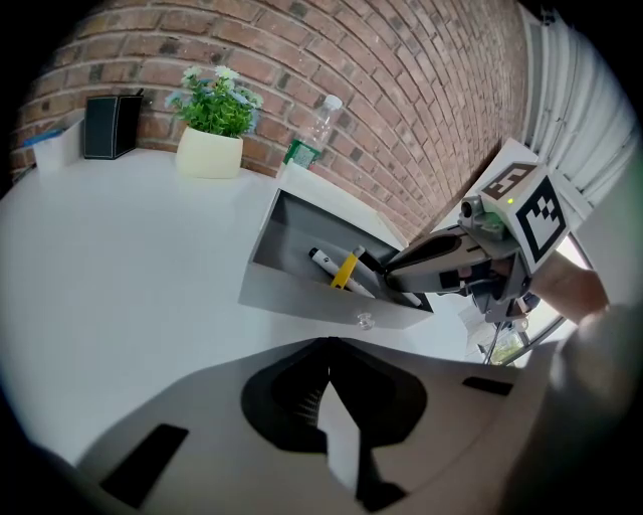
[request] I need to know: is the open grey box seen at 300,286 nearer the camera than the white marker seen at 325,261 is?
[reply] Yes.
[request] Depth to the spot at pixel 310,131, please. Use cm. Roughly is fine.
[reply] Roughly 24 cm.
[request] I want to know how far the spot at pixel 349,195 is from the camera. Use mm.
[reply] Roughly 298 mm.
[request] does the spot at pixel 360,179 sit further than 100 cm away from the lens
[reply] No.
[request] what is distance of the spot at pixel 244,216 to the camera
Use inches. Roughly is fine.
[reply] Roughly 8 in.
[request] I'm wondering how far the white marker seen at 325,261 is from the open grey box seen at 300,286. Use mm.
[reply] Roughly 91 mm.
